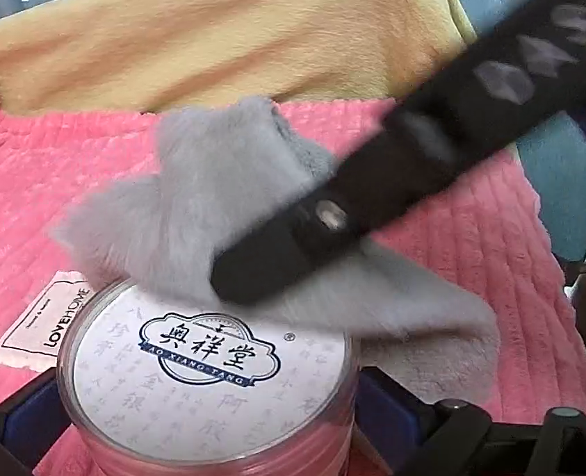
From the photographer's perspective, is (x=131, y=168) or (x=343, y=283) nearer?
(x=343, y=283)

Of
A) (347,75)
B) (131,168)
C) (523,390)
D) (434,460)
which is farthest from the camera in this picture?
(347,75)

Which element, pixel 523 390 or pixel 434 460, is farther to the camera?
pixel 523 390

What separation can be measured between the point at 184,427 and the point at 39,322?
0.671 feet

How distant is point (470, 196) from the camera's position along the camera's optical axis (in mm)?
343

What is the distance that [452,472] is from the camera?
0.240 ft

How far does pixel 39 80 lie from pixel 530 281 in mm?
541

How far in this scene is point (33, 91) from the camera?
0.542 metres

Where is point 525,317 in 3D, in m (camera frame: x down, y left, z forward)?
(0.041, -0.126, 0.256)

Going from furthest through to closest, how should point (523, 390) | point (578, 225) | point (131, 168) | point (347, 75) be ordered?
point (578, 225)
point (347, 75)
point (131, 168)
point (523, 390)

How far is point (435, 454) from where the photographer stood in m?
0.078

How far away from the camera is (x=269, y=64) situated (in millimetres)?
506

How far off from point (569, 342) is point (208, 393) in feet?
0.728

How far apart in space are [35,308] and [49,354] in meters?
0.047

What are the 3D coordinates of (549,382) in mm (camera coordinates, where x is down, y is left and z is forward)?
(66, -124, 218)

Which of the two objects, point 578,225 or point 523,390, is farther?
point 578,225

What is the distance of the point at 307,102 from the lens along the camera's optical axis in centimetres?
51.4

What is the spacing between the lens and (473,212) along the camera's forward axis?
32.7 cm

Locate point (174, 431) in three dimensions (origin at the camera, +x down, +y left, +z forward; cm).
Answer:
(4.1, 2.4, 10.1)

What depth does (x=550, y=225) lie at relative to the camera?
74.0cm

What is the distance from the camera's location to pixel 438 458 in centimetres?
7.7

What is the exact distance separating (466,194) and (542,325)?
120 mm

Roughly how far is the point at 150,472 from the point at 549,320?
0.778ft
